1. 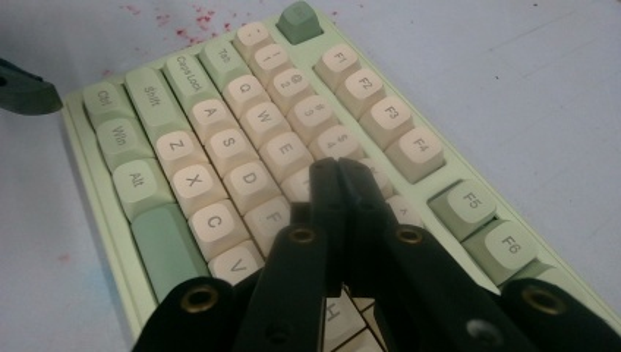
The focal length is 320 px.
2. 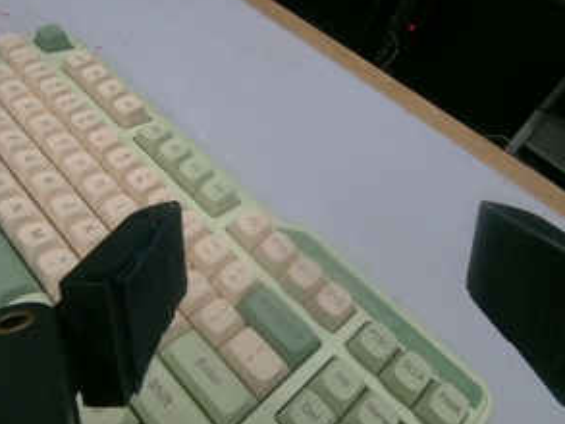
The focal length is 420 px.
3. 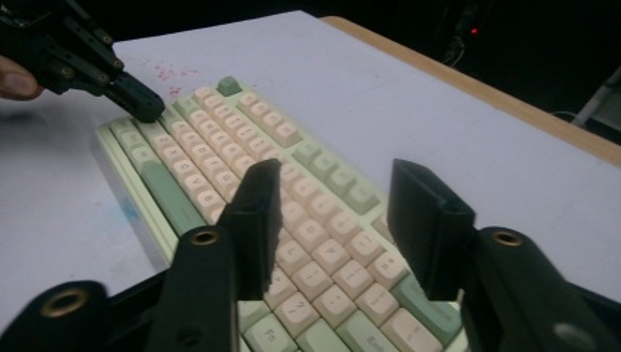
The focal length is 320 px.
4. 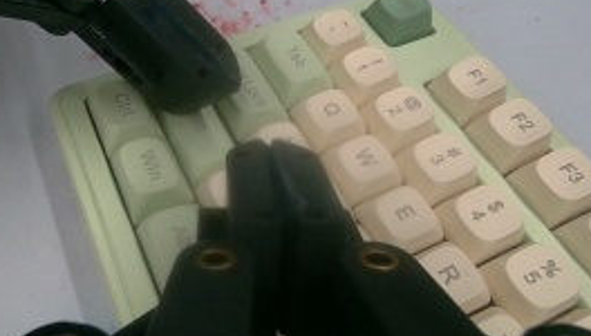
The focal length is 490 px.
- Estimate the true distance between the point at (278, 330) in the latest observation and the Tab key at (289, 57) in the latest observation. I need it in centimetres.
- 9.8 centimetres
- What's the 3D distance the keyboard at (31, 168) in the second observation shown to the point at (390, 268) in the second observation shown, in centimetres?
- 21.3 centimetres
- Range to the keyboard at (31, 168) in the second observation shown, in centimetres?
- 21.2 centimetres
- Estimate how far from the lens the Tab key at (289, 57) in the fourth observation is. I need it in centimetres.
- 15.7 centimetres
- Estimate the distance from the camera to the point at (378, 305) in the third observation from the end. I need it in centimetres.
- 20.6 centimetres
